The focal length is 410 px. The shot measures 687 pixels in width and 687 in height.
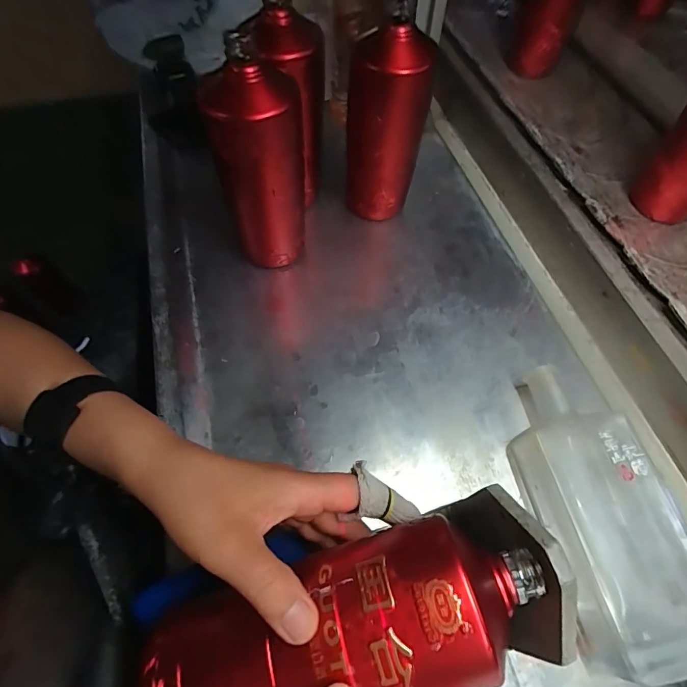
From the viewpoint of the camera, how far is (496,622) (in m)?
0.222

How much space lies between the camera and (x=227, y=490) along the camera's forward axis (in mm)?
214

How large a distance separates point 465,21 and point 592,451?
716 millimetres

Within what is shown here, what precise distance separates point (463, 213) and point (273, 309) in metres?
0.275

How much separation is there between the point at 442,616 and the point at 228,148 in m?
0.364

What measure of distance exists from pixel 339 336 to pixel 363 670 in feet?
0.931

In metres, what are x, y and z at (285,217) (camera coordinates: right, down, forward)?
(-0.058, -0.127, 0.411)

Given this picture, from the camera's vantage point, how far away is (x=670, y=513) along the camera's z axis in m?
0.307

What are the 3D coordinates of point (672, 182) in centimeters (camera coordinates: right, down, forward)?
(37.0, -18.1, 45.7)

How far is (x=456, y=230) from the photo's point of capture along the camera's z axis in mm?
508

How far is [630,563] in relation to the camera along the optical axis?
288 mm

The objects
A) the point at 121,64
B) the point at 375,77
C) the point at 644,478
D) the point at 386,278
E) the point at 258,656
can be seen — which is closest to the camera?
the point at 258,656

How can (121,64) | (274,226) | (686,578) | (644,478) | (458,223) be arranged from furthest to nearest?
(121,64)
(458,223)
(274,226)
(644,478)
(686,578)

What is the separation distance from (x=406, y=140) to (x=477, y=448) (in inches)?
12.74

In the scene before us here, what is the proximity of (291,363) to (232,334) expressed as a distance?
0.071 metres

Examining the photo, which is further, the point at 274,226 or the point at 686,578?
the point at 274,226

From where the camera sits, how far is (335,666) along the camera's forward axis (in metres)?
0.188

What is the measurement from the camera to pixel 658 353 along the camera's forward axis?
15.51 inches

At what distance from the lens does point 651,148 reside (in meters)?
0.481

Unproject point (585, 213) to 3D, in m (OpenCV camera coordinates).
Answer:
(0.286, -0.153, 0.481)

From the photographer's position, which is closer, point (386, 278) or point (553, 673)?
point (553, 673)

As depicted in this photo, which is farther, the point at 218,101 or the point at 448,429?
the point at 448,429

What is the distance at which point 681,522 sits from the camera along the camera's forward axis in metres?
0.303
